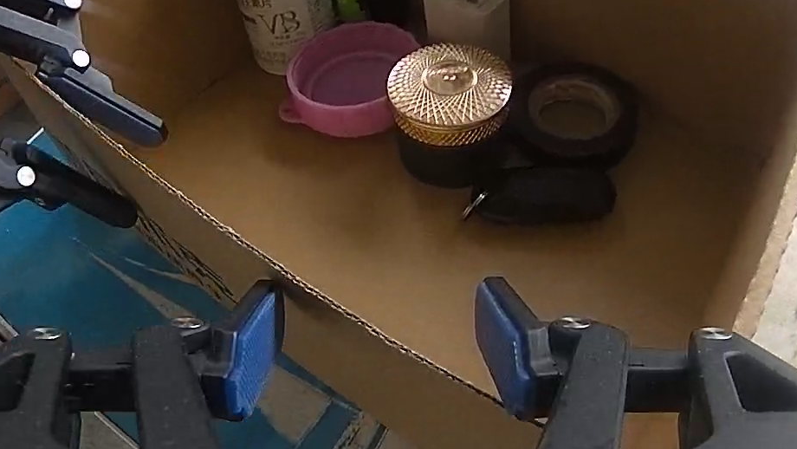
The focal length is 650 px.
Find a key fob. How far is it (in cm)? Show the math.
Pixel: (547, 198)
Endpoints: (478, 195), (616, 195)
Span in pixels = 616 - 478 = 138 px
Physical span ~ 7.6 cm
Depth = focal length * physical span / span in pixels = 650 * 7.6 / 138 = 35.8 cm
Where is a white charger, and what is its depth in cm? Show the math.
Pixel: (466, 3)
Endpoints: (423, 1), (510, 22)
Span in pixels = sqrt((510 - 423)**2 + (22 - 1)**2) = 89 px
Physical span ~ 5.7 cm
Depth = focal length * physical span / span in pixels = 650 * 5.7 / 89 = 41.6 cm
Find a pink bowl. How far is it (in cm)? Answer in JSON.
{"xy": [343, 81], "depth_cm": 43.0}
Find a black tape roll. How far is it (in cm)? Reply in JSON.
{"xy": [577, 111], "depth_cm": 37.8}
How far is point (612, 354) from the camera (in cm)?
8.9
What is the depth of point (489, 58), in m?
0.368
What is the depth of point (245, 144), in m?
0.417
